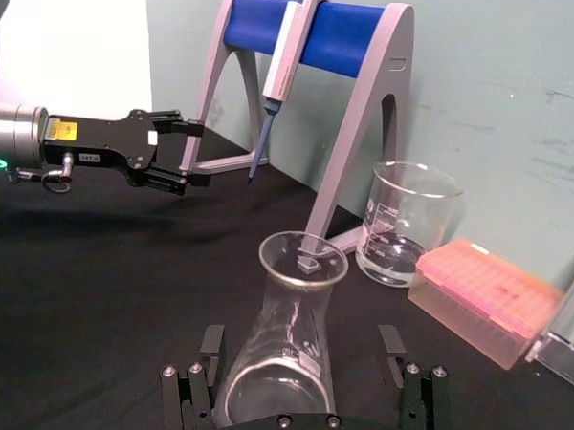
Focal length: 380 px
How far away from the viewer does the spot at column 252, row 272 sit? Round it.
Answer:
The spot at column 252, row 272 has a depth from the camera of 41 cm.
Length of the straight line joining the spot at column 196, row 82 and the spot at column 252, row 272? Round it.
Answer:
A string stretched from the spot at column 196, row 82 to the spot at column 252, row 272 would measure 60 cm.
In the actual world, the spot at column 283, row 316 is how far from the spot at column 356, row 292? Round it.
Answer:
The 3D distance between the spot at column 283, row 316 and the spot at column 356, row 292 comes to 23 cm.
Distance of the spot at column 145, row 56 relative to the spot at column 371, row 1? Round it.
Answer:
The actual distance between the spot at column 371, row 1 and the spot at column 145, row 56 is close to 75 cm.
Which lies at a shorter distance from the camera: the spot at column 371, row 1 or the spot at column 192, row 320?
Answer:
Of the two, the spot at column 371, row 1 and the spot at column 192, row 320, the one nearest the camera is the spot at column 192, row 320.
Tell me the distance from the viewpoint to the spot at column 356, row 292. Round it.
Answer:
The camera's distance to the spot at column 356, row 292 comes out to 40 cm.
Depth estimate for the spot at column 196, row 82, please. Round it.
Answer:
The camera sees the spot at column 196, row 82 at a depth of 85 cm.
